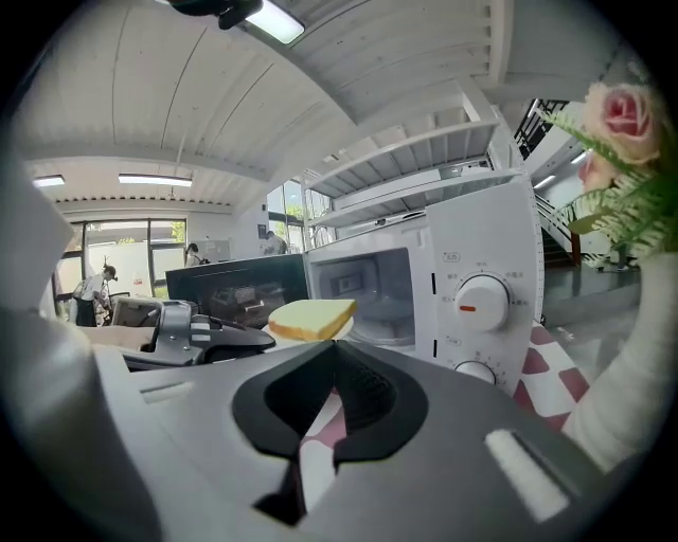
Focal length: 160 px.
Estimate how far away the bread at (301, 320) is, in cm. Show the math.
Actual size ≈ 12.6 cm
Opposite edges: (269, 320), (348, 320)
Apparent size = 348 - 269 = 79 px
Depth = focal length * actual size / apparent size = 160 * 12.6 / 79 = 25.5 cm
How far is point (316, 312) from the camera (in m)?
0.253
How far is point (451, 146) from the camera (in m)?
1.024
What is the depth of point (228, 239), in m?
3.671
